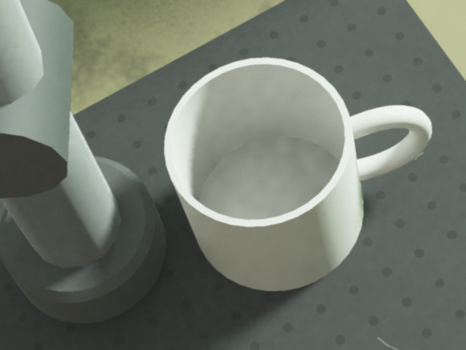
Q1. Which has the larger distance to the camera, the spot at pixel (x=20, y=36) or the mug at (x=274, y=167)?
A1. the mug at (x=274, y=167)

Q2. The spot at pixel (x=344, y=234) is how far from the spot at pixel (x=360, y=162)? Give it in mm. No need to be exact.
A2. 37 millimetres

Q3. What is the distance between the mug at (x=274, y=167) and the spot at pixel (x=234, y=265), measured point to point? Give it in mm. No need to be exact.
A3. 65 millimetres

Q4. please estimate depth for the spot at pixel (x=412, y=134)
Give it in mm. No need to be exact.
A4. 672 millimetres

Q5. How far is the spot at pixel (x=344, y=234) from where the picture was taken? Give it in mm. No need to be exact.
A5. 677 millimetres

Q6. Distance from the spot at pixel (x=20, y=36) to the spot at pixel (x=412, y=134)? Give it in mm. No need to be exact.
A6. 217 millimetres

